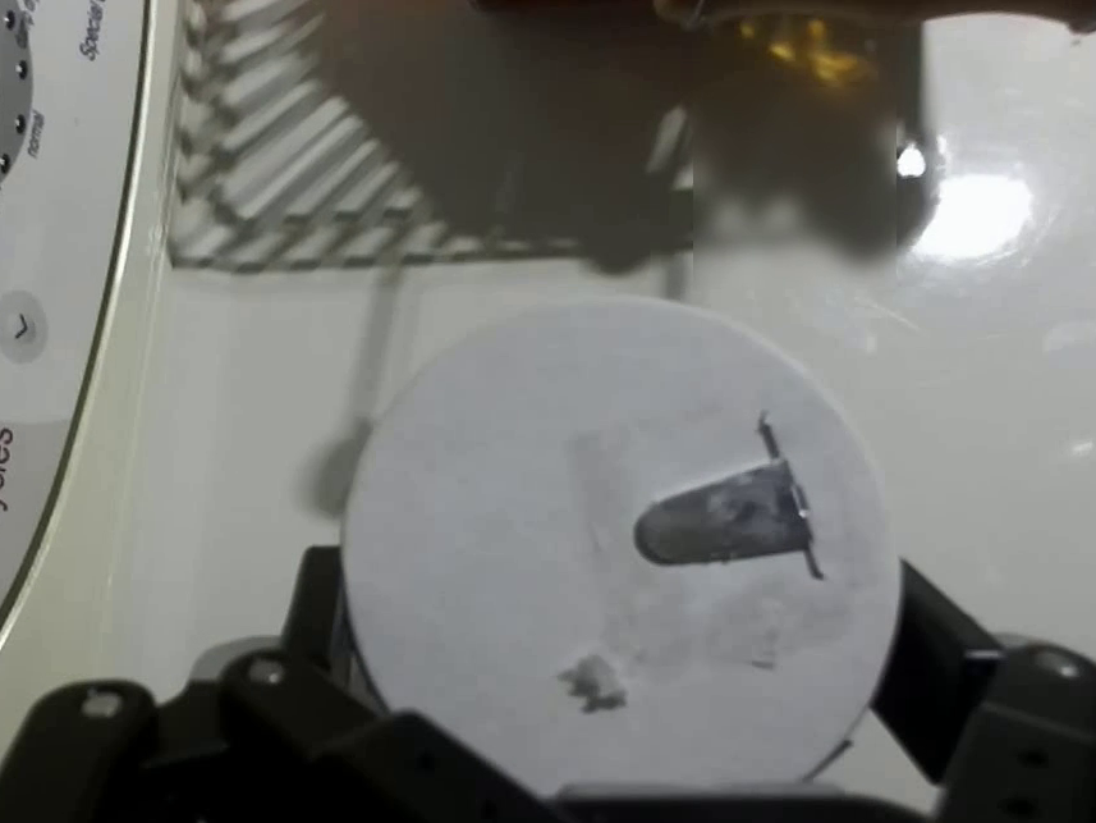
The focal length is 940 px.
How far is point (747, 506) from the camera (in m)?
0.146
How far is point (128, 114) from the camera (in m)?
0.327
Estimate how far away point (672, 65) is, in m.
0.357
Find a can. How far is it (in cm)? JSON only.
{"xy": [606, 530], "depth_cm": 14.8}
